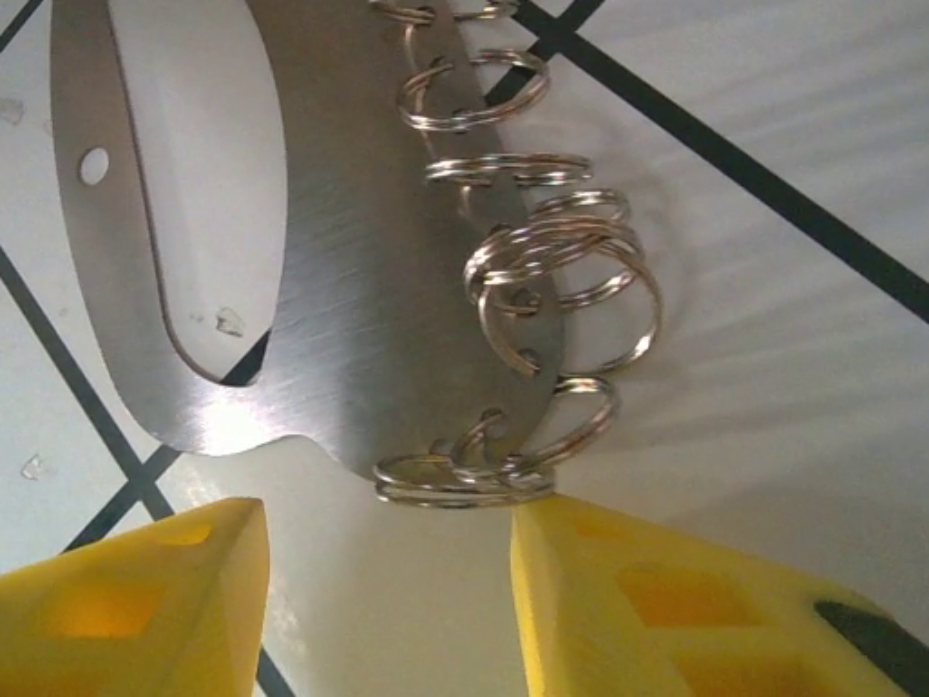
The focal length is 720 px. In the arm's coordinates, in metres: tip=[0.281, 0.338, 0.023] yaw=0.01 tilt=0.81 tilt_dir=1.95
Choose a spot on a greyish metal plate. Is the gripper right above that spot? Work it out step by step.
Greyish metal plate: pixel (381, 366)
Spot straight below the gripper: (417, 527)
Gap right in the picture ≈ -0.005 m
Gap up in the picture ≈ 0.024 m
Picture right, in the arm's axes = (cos(yaw), sin(yaw)) = (cos(0.01), sin(0.01)) = (1.000, 0.010)
Picture up, in the arm's axes = (-sin(yaw), cos(yaw)) = (-0.010, 1.000)
Move = gap right × picture right + gap up × picture up = -0.005 × (1.000, 0.010) + 0.024 × (-0.010, 1.000) = (-0.005, 0.024) m
Goal = tip + move = (0.281, 0.338) + (-0.005, 0.024) = (0.276, 0.362) m
Length of the move = √((-0.005)² + 0.024²) = 0.025 m
Lined up (within 0.02 m)? 0.025 ≥ 0.02, so no
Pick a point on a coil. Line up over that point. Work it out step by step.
Coil: pixel (574, 227)
Spot straight below the gripper: (417, 527)
Gap right in the picture ≈ 0.026 m
Gap up in the picture ≈ 0.042 m
Picture right, in the arm's axes = (cos(yaw), sin(yaw)) = (cos(0.01), sin(0.01)) = (1.000, 0.010)
Picture up, in the arm's axes = (-sin(yaw), cos(yaw)) = (-0.010, 1.000)
Move = gap right × picture right + gap up × picture up = 0.026 × (1.000, 0.010) + 0.042 × (-0.010, 1.000) = (0.026, 0.042) m
Goal = tip + move = (0.281, 0.338) + (0.026, 0.042) = (0.307, 0.380) m
Length of the move = √(0.026² + 0.042²) = 0.049 m
Lined up already (within 0.02 m)? 0.049 ≥ 0.02, so no
